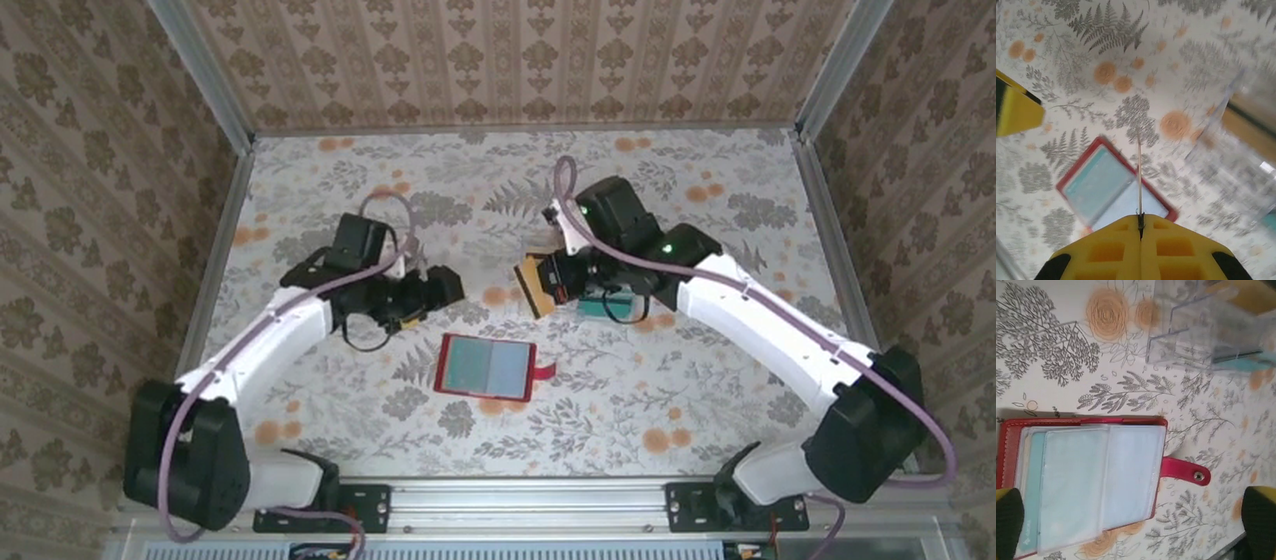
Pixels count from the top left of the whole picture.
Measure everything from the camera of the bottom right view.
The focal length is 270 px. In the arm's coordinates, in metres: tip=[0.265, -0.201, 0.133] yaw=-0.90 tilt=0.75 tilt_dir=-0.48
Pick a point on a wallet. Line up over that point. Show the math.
Wallet: at (1082, 484)
Spot straight below the gripper: (1023, 433)
Error right in the picture ≈ 0.042 m
Error up in the picture ≈ -0.049 m
Picture right, in the arm's axes = (cos(yaw), sin(yaw)) = (cos(-0.90), sin(-0.90)) = (0.622, -0.783)
Picture up, in the arm's axes = (-sin(yaw), cos(yaw)) = (0.783, 0.622)
Move = error right * picture right + error up * picture up = 0.042 * (0.622, -0.783) + (-0.049) * (0.783, 0.622) = (-0.012, -0.063) m
Goal = tip + move = (0.265, -0.201) + (-0.012, -0.063) = (0.253, -0.264) m
Distance to move = sqrt((-0.012)^2 + (-0.063)^2) = 0.064 m
Lined up before the move (within 0.02 m)? 0.064 >= 0.02, so no
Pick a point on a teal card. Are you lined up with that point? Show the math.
Teal card: at (1249, 361)
Spot straight below the gripper: (1023, 433)
Error right in the picture ≈ 0.232 m
Error up in the picture ≈ 0.040 m
Picture right, in the arm's axes = (cos(yaw), sin(yaw)) = (cos(-0.90), sin(-0.90)) = (0.622, -0.783)
Picture up, in the arm's axes = (-sin(yaw), cos(yaw)) = (0.783, 0.622)
Move = error right * picture right + error up * picture up = 0.232 * (0.622, -0.783) + 0.040 * (0.783, 0.622) = (0.176, -0.157) m
Goal = tip + move = (0.265, -0.201) + (0.176, -0.157) = (0.441, -0.358) m
Distance to move = sqrt(0.176^2 + (-0.157)^2) = 0.236 m
Lined up (within 0.02 m)? 0.236 >= 0.02, so no
